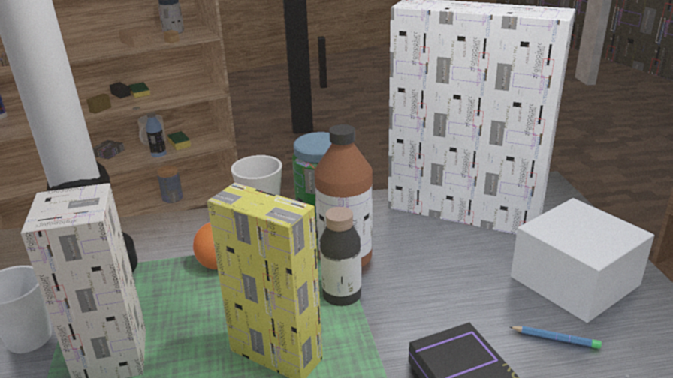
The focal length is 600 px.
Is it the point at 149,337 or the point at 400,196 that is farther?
the point at 400,196

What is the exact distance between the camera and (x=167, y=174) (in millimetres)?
2187

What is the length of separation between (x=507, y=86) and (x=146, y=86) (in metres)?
1.670

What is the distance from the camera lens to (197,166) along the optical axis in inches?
97.26

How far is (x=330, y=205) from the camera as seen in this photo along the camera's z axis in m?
0.710

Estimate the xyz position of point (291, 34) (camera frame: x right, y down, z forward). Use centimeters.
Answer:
(-19.0, -66.0, 255.5)

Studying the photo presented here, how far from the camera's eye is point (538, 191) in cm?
76.7

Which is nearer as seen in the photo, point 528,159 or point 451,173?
point 528,159

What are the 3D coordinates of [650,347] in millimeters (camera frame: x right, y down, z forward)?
(327, 165, 624)

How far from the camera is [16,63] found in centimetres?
60.6

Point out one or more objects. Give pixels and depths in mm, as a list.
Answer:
- box (474,109): 752 mm
- bottle (340,258): 661 mm

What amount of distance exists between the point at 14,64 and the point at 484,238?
0.593 m

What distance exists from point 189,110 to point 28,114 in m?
1.746

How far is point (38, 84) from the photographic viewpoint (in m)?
0.616

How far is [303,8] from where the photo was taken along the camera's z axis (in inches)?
98.86

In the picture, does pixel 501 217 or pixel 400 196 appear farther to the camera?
pixel 400 196

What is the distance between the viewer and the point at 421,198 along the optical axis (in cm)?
84.7

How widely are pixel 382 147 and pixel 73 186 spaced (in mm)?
2038
